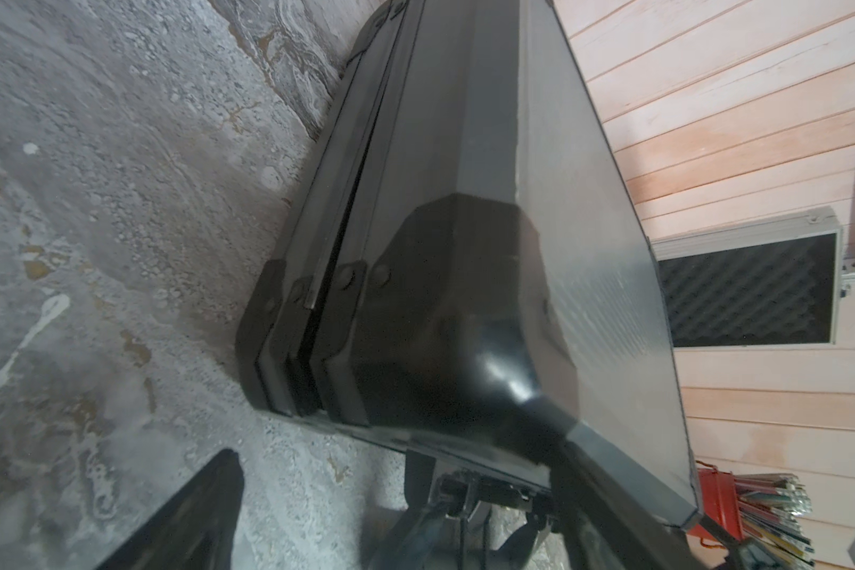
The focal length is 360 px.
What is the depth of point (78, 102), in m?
0.11
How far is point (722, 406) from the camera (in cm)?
69.0
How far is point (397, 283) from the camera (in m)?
0.09
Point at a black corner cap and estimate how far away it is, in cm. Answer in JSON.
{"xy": [265, 300], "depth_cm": 12.4}
